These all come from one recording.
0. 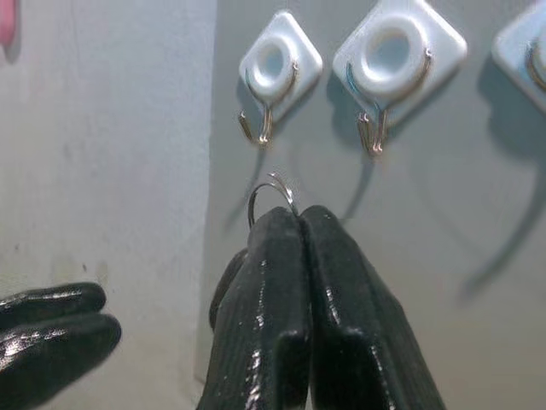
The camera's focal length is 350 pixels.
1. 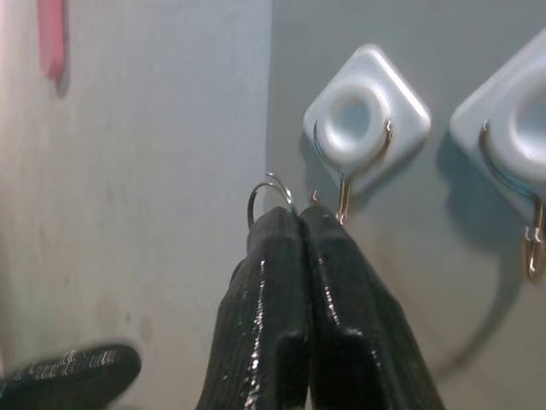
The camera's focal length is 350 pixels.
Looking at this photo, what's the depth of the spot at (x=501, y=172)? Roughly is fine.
4 inches
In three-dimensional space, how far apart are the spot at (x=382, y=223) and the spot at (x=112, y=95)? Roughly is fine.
11 inches
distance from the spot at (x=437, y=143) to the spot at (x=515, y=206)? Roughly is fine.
1 inch
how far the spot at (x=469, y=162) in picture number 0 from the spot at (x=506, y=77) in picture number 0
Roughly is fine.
1 inch
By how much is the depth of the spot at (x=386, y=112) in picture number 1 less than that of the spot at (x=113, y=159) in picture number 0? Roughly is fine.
6 inches
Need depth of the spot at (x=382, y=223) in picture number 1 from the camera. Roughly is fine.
5 inches
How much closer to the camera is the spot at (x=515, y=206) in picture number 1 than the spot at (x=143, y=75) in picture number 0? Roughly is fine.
6 inches
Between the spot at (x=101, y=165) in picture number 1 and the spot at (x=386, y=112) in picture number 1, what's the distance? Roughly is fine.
12 inches
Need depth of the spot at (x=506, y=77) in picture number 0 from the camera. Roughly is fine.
4 inches
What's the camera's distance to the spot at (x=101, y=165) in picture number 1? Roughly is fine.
14 inches
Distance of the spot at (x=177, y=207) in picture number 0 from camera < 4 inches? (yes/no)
no
